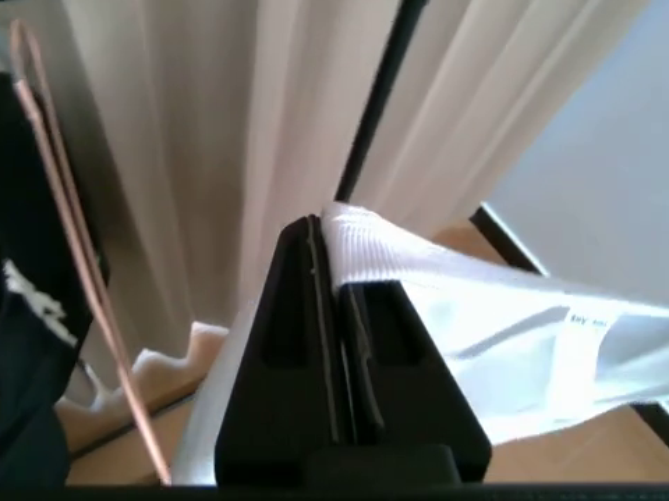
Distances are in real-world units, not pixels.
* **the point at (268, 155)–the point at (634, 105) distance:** 96 cm.
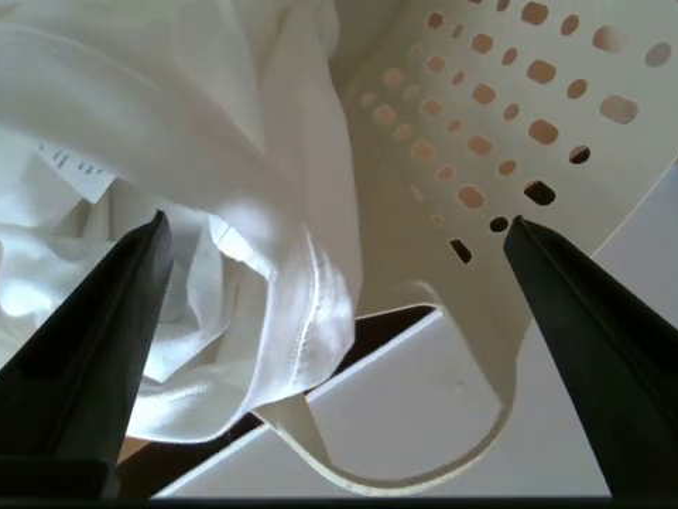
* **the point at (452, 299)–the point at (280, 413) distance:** 15 cm.
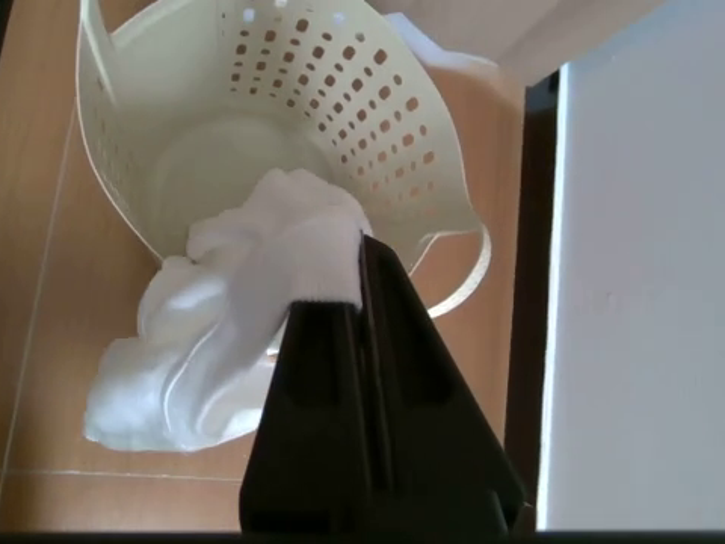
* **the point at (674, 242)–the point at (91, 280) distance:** 85 cm.
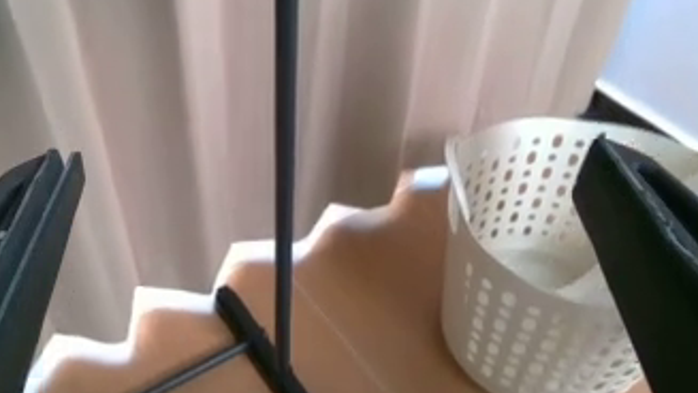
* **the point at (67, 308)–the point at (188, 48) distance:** 48 cm.
